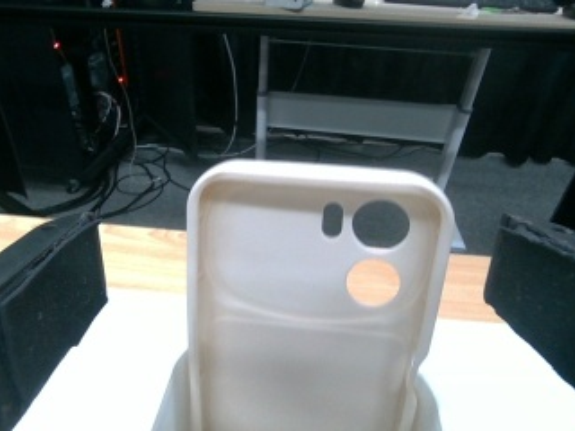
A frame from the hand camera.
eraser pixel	no eraser visible
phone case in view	true
